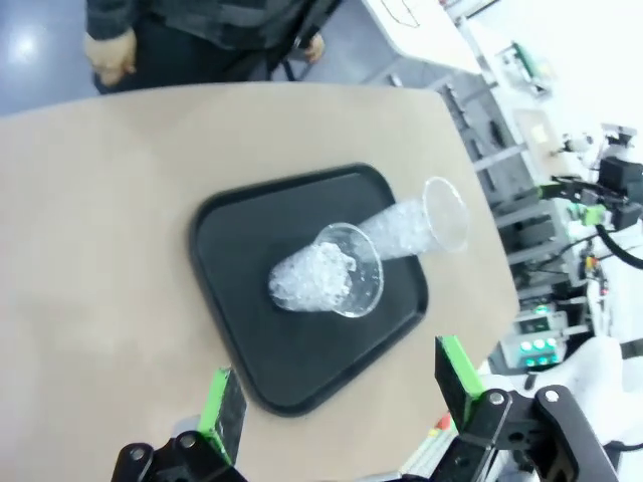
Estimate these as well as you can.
1. Ignore everything else; how wide is the cup near (334, 275) (metres)?
0.110 m
2. Quick one: depth of the black tray (metres)?
0.406 m or so.
3. For this image, determine the depth of the cup near (334, 275). Give it in metres.
Close to 0.368 m.
4. dist the cup near (334, 275) to the black tray near (293, 358) (metres)?
roughly 0.116 m
